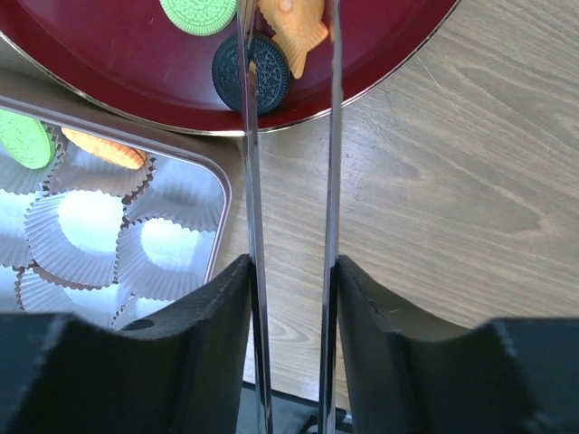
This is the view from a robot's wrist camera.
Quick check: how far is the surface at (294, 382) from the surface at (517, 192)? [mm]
255 mm.
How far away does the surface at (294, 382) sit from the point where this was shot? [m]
0.34 m.
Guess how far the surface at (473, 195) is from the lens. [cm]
26 cm.
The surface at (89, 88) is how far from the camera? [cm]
20 cm.
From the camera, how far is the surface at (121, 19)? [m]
0.20 m.
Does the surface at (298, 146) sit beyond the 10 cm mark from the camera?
Yes.
